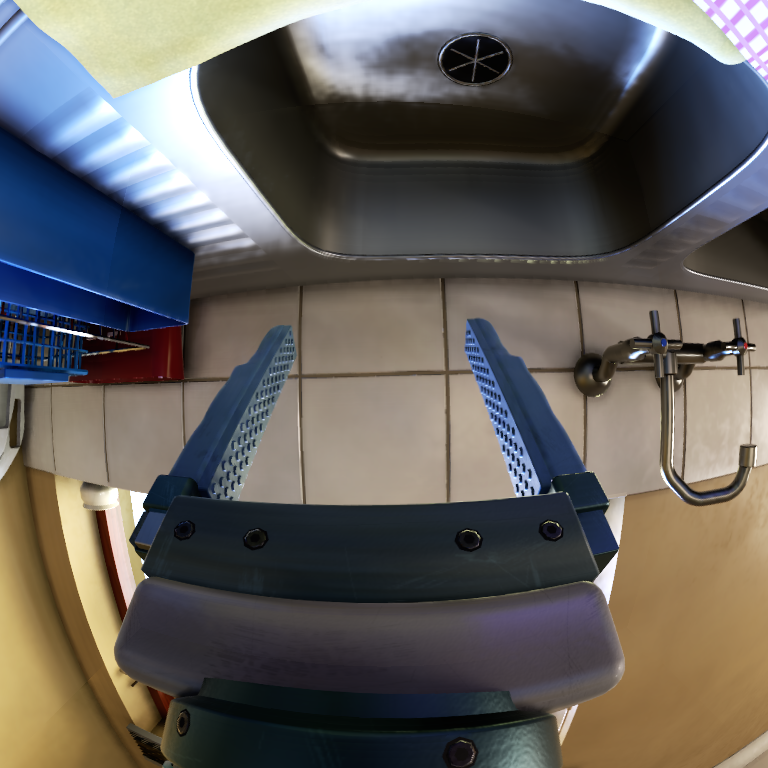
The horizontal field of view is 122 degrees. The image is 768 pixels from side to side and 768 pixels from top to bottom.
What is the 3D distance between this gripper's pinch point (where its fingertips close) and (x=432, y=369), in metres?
0.331

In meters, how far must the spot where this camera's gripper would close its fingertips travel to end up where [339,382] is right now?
0.340

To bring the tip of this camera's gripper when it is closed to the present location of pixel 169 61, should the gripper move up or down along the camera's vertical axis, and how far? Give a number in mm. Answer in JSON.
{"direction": "up", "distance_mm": 136}

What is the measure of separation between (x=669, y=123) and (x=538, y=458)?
0.385 metres

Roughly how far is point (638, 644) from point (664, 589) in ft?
0.418

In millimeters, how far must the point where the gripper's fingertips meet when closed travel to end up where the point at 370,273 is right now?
331

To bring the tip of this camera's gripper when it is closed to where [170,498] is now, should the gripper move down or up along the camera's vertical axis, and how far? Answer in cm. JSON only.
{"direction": "down", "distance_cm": 4.9}

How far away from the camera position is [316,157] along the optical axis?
0.365 m

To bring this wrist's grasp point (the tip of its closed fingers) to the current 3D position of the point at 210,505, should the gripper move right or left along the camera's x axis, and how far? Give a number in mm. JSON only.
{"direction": "left", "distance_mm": 32}

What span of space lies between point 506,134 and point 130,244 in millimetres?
442

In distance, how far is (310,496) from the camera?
498mm

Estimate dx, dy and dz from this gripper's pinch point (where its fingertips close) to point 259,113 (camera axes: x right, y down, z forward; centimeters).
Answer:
(-10.0, -19.9, 5.7)

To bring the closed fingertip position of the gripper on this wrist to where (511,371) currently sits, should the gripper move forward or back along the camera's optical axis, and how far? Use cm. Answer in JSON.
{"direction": "back", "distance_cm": 4.8}

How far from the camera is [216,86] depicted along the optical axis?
155 mm

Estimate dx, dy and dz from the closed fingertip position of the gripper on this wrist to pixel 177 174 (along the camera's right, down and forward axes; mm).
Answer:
(-153, -136, 41)

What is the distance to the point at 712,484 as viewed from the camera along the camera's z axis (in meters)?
0.444

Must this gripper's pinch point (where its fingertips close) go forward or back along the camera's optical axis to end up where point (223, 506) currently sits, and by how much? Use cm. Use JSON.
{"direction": "back", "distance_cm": 10.4}

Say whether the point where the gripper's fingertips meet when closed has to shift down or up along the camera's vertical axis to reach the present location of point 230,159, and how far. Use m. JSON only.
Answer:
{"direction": "up", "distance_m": 0.137}

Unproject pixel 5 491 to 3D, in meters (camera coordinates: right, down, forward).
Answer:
(-0.920, 0.261, 0.494)

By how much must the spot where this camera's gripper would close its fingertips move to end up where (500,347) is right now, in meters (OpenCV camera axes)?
(0.048, 0.008, -0.032)
